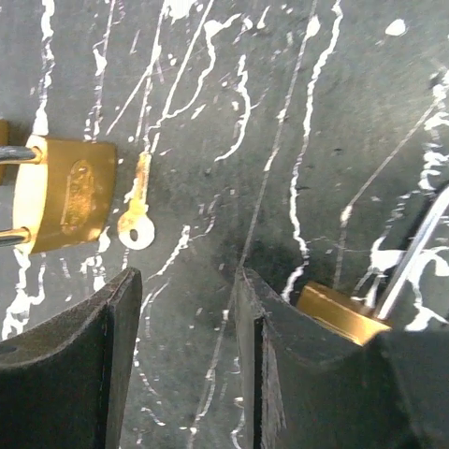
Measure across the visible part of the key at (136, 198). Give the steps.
Actual size ≈ 3.6 cm
Opposite edges: (136, 169), (136, 249)
Size in pixels = 249 - 169 = 80 px
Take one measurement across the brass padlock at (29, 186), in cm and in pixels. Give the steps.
Actual size ≈ 4.6 cm
Opposite edges: (22, 250), (35, 136)
Size in pixels = sqrt((35 - 22)^2 + (250 - 136)^2) = 115 px
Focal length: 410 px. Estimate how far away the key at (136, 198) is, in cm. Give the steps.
Depth = focal length * actual size / size in pixels = 410 * 3.6 / 80 = 18.4 cm
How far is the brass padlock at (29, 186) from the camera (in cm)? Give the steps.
Depth = focal length * actual size / size in pixels = 410 * 4.6 / 115 = 16.4 cm
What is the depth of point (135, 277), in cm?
13.6
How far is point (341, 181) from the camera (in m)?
0.140
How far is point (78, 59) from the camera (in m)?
0.190
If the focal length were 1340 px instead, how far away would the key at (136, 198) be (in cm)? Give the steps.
Depth = focal length * actual size / size in pixels = 1340 * 3.6 / 80 = 60.3 cm
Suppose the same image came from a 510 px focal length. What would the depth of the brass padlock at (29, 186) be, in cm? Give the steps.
Depth = focal length * actual size / size in pixels = 510 * 4.6 / 115 = 20.4 cm
